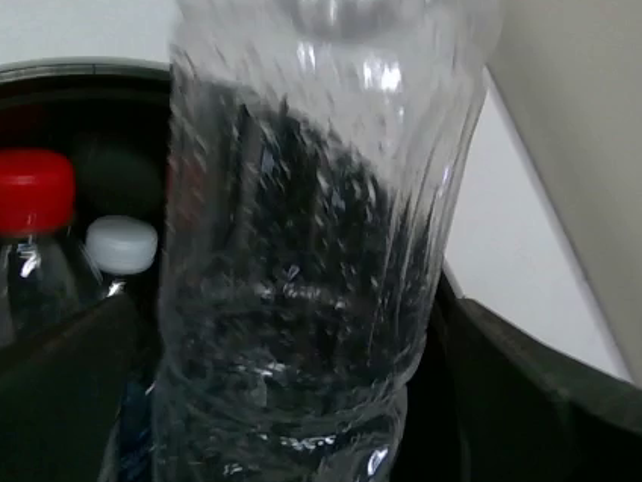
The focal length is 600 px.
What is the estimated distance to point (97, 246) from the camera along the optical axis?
25.3 cm

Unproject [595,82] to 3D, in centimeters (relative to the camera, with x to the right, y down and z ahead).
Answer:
(31.3, -18.0, 67.9)

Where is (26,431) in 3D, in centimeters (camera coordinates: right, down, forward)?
(-4.8, 3.1, 9.5)

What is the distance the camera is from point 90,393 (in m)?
0.12

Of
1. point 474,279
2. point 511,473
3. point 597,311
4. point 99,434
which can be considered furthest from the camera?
point 597,311

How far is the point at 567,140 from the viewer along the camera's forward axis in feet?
2.39

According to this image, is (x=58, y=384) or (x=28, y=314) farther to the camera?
(x=28, y=314)

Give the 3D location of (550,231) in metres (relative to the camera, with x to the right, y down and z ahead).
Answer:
(0.260, -0.011, 0.679)

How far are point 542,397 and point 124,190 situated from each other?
20.4 cm

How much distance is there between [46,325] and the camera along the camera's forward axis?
200 millimetres

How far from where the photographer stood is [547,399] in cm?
8.8

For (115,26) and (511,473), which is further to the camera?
(115,26)

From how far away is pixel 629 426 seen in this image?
0.07 meters

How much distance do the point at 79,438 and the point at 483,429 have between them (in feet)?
0.27

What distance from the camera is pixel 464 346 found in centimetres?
13.7

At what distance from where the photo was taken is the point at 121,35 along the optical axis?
19.25 inches

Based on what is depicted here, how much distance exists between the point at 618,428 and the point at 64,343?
0.09 m

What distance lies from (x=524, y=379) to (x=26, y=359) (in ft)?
0.27

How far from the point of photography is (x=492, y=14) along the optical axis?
0.76 m

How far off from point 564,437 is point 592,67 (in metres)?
0.69

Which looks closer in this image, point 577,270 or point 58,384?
point 58,384

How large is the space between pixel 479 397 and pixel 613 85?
64.9cm

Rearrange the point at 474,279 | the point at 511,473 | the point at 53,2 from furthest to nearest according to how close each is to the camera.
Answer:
the point at 474,279 → the point at 53,2 → the point at 511,473
